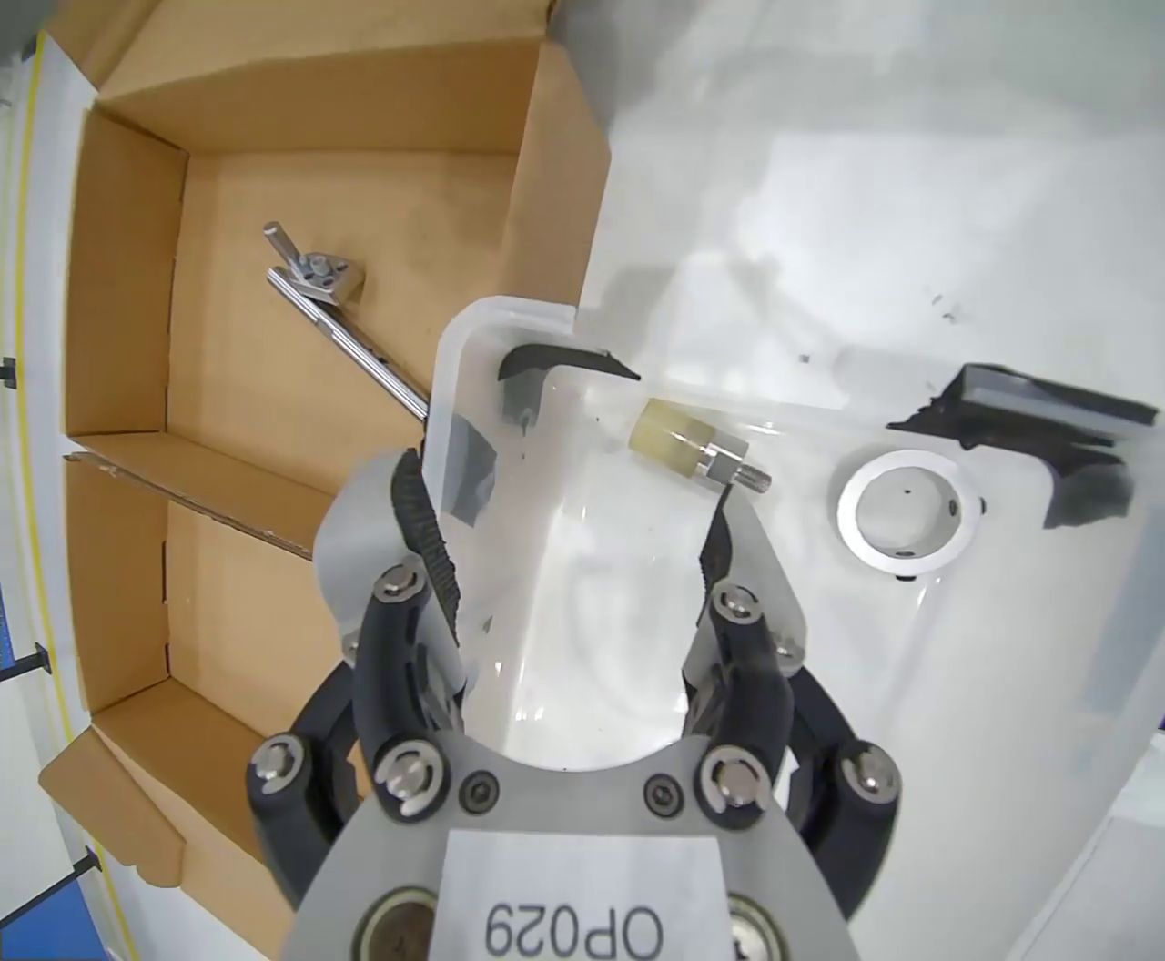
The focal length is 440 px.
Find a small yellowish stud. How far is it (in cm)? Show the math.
Pixel: (694, 448)
Edge pixels: (637, 418), (769, 485)
Apparent size = sqrt((769 - 637)^2 + (485 - 418)^2) = 148 px
Physical size: about 6.2 cm
Depth = focal length * physical size / apparent size = 440 * 6.2 / 148 = 18.4 cm
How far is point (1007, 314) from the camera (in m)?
0.156
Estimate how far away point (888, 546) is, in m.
0.178
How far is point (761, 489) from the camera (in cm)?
18.4
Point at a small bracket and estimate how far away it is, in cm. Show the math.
Pixel: (324, 273)
Edge pixels: (274, 250), (357, 292)
Apparent size = sqrt((357 - 274)^2 + (292 - 250)^2) = 93 px
Physical size: about 5.1 cm
Depth = focal length * physical size / apparent size = 440 * 5.1 / 93 = 24.1 cm
